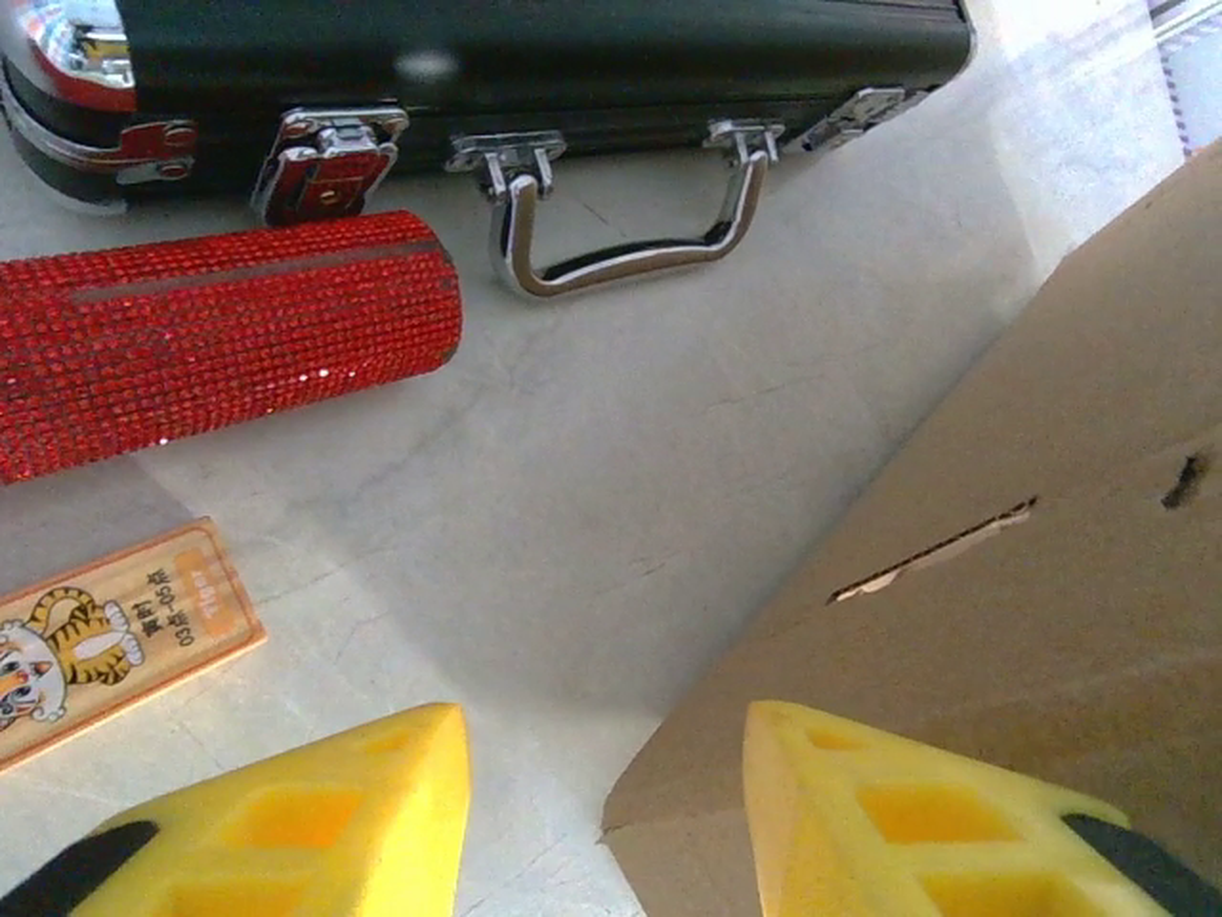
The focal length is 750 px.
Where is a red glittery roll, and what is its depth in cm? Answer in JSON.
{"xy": [146, 344], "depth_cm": 13.2}
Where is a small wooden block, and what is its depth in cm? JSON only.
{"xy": [121, 629], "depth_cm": 14.3}
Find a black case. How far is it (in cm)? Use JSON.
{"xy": [163, 100], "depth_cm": 12.7}
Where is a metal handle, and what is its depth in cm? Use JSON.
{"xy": [516, 163], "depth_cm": 19.2}
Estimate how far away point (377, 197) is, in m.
0.201
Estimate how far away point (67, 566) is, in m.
0.151
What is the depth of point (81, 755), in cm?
14.8
